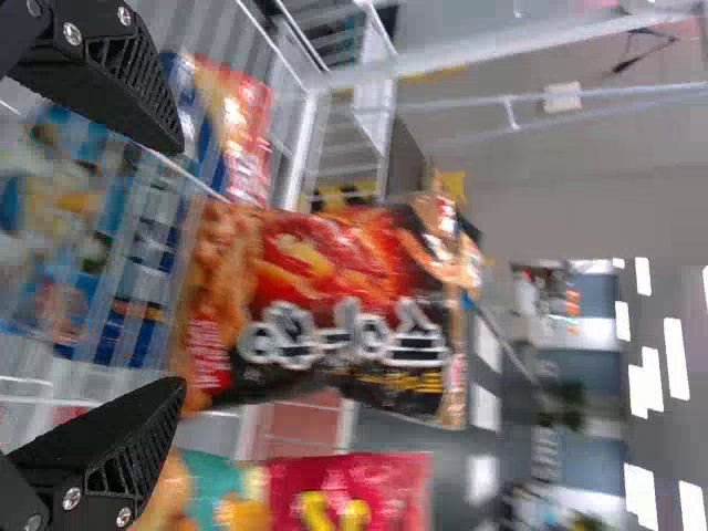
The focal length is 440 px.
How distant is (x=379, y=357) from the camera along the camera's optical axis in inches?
10.85

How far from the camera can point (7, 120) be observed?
381 millimetres

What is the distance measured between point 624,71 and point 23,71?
1.851 m

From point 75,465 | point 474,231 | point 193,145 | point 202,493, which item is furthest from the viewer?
point 474,231

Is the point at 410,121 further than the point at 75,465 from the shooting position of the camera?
Yes

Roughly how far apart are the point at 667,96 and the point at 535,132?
388mm

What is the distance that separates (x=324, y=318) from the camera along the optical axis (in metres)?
0.274

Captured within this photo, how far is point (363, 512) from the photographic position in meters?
0.258

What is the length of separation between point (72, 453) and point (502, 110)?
169.0cm

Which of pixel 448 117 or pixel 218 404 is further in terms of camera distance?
pixel 448 117

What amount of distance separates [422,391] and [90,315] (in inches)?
10.05

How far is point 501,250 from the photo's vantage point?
2.122 meters

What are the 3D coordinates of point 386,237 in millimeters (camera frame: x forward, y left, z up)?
(298, -19, 18)

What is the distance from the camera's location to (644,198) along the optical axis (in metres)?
1.569

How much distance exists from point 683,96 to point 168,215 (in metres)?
1.554

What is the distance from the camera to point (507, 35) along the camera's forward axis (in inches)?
14.94

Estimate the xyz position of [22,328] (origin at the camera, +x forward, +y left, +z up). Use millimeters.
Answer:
(334, 260, -50)

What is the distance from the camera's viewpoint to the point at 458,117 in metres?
1.658

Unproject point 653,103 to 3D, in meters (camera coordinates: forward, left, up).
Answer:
(1.351, -0.921, 0.501)

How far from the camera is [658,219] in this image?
1674 millimetres

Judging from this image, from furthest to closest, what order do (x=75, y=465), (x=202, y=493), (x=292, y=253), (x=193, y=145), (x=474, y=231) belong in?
(x=474, y=231) > (x=193, y=145) > (x=292, y=253) > (x=202, y=493) > (x=75, y=465)

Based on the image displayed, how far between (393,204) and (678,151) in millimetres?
1480

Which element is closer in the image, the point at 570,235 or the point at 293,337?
the point at 293,337
